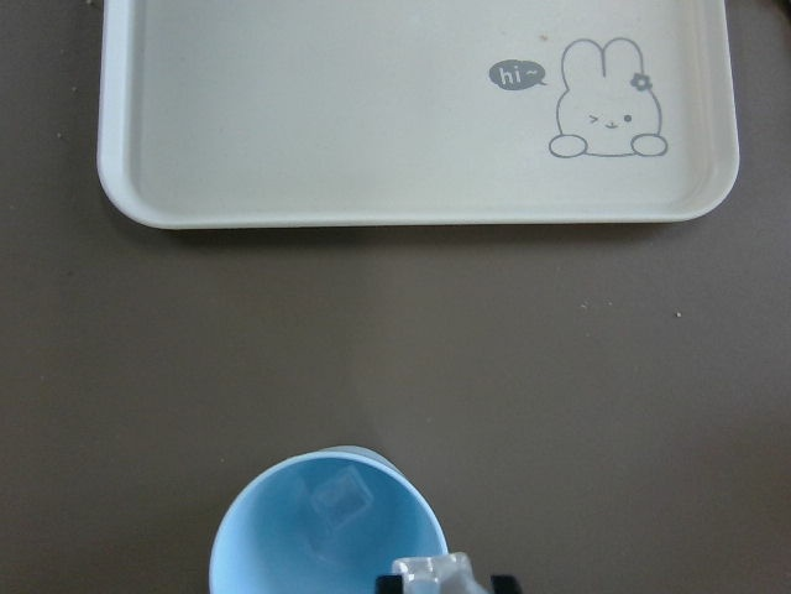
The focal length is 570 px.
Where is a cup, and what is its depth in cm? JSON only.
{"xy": [323, 525], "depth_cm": 26.0}
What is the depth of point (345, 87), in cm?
28.6
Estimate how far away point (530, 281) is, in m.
0.28
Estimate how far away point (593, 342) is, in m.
0.28
